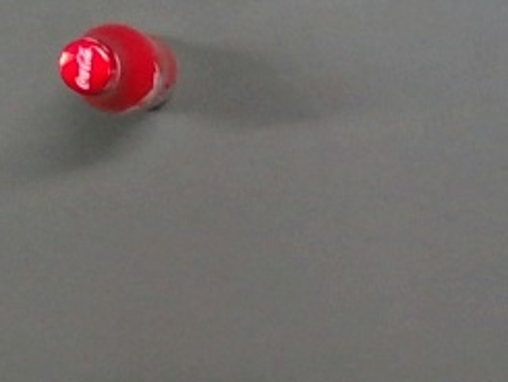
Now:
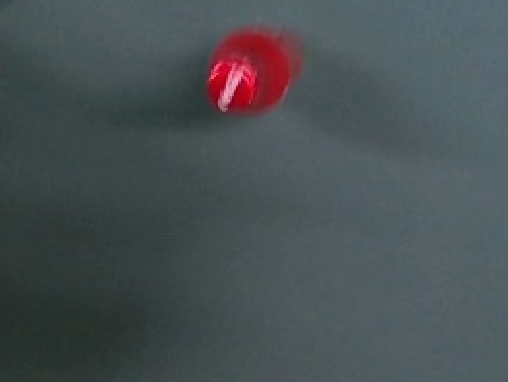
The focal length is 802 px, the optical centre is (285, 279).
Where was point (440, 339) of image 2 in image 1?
[419, 293]
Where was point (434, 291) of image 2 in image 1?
[395, 245]
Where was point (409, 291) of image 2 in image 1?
[369, 254]
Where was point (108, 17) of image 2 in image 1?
out of view
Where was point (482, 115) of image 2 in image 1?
[375, 50]
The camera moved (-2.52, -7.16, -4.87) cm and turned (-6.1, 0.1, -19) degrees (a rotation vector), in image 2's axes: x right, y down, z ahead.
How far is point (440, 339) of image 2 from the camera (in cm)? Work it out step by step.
Match in image 1: (419, 293)
Lens distortion: small
Without the rotation = (419, 293) rotated by (6.1, -0.1, 19) degrees = (420, 252)
Parallax in y = 252 - 339 = -87 px
Pixels from centre = 252 - 279 = -27 px
Depth = (focal length * move down - pixels from centre * move ahead) / parallax = (802 * (-7.16) - (-27) * (-4.87)) / (-87) = (-5742.32 - 131.49) / (-87) = -5873.81 / (-87) = 67.5 cm
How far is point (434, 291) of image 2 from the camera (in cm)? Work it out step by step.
Match in image 1: (395, 245)
Lens distortion: small
Without the rotation = (395, 245) rotated by (6.1, -0.1, 19) degrees = (414, 198)
Parallax in y = 198 - 291 = -93 px
Pixels from centre = 198 - 279 = -81 px
Depth = (focal length * move down - pixels from centre * move ahead) / parallax = (802 * (-7.16) - (-81) * (-4.87)) / (-93) = (-5742.32 - 394.47) / (-93) = -6136.79 / (-93) = 66.0 cm
